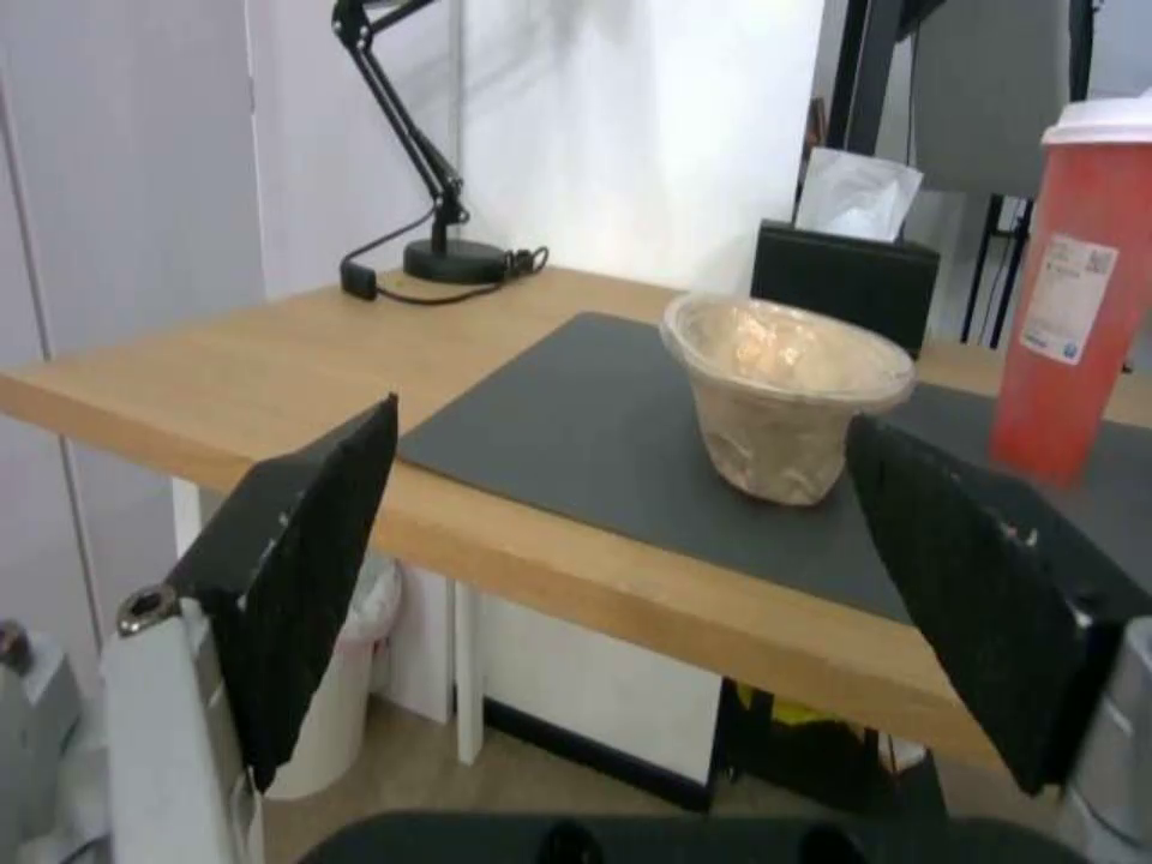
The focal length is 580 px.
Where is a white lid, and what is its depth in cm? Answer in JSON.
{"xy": [1102, 121], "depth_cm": 35.1}
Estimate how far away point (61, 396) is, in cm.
40.1
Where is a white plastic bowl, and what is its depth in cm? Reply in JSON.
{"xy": [798, 391], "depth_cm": 27.8}
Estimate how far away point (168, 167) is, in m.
0.879
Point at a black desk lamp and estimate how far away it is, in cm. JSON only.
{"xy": [442, 259], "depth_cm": 76.3}
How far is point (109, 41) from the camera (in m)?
0.771
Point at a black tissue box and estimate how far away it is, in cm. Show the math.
Location: (870, 283)
Opposite edges: (753, 267), (930, 303)
Apparent span = sqrt((930 - 753)^2 + (303 - 267)^2) = 181 px
Actual span ≈ 19.6 cm
Distance from the camera = focal length * actual span / apparent span = 580 * 19.6 / 181 = 62.8 cm
